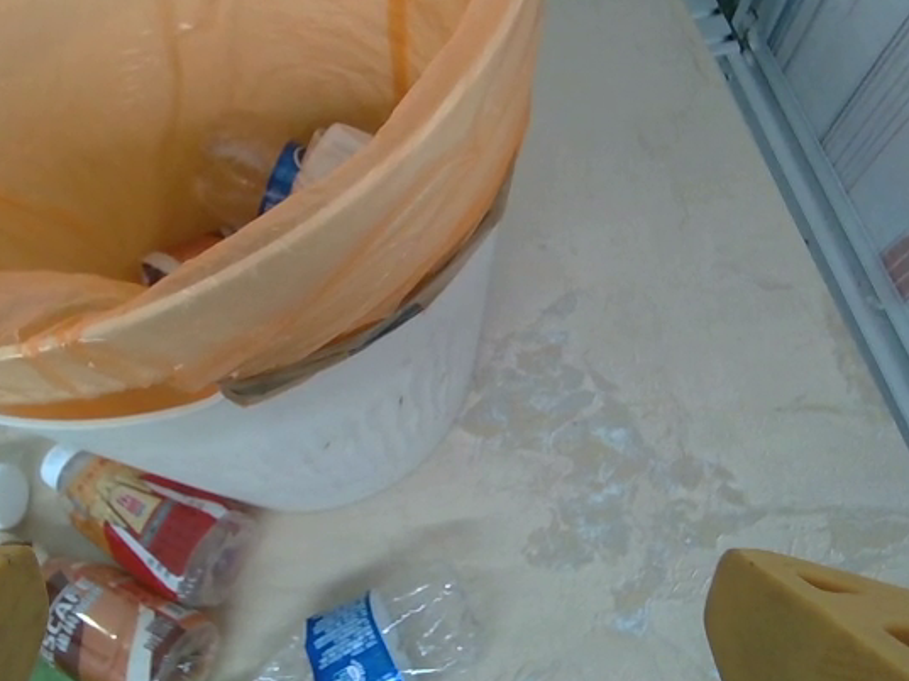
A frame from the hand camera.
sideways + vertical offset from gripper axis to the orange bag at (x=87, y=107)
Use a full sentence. In the plane normal to the approach direction, the tool must move to align with the orange bag at (x=87, y=107) by 154 mm left and 24 mm up.
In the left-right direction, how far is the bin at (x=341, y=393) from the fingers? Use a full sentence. Centering the tool tip on the bin at (x=341, y=393) calls for a sideways translation of 11 mm left.
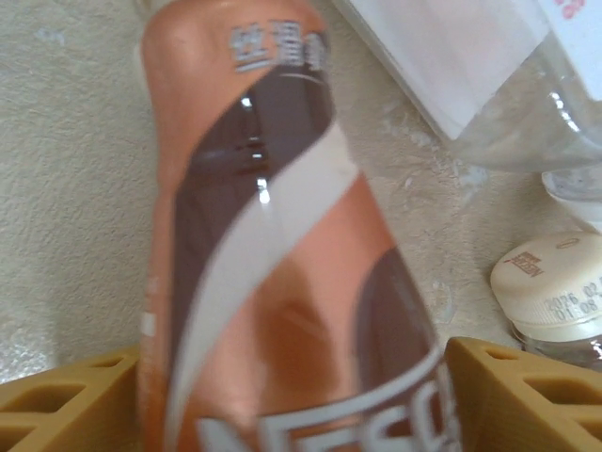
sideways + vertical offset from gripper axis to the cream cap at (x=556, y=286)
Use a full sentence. In the plane normal to the approach direction, the tool must move to align with the cream cap at (x=556, y=286) by 65 mm right and 17 mm up.
